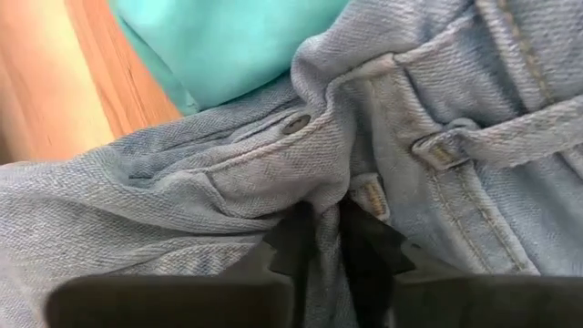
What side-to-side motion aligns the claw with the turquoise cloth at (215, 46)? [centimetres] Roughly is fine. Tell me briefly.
About 4 centimetres left, I think.
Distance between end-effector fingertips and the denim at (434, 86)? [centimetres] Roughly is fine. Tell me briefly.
approx 6 centimetres
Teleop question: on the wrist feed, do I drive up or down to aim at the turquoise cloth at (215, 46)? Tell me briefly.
Up from the camera's view.
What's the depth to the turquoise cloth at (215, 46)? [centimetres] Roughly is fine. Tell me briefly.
Roughly 9 centimetres from the viewpoint.
